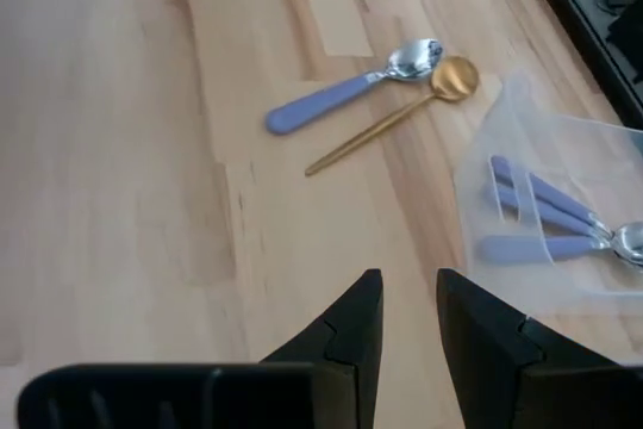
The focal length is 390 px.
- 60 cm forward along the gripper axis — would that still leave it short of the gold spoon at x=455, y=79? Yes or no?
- No
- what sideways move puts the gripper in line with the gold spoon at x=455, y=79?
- It comes to 5.1 cm right.
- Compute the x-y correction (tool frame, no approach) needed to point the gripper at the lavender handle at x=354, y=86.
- Approximately 2.9 cm left and 4.6 cm up.
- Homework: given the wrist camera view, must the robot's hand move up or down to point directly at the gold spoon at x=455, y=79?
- Go up to aim at the gold spoon at x=455, y=79.
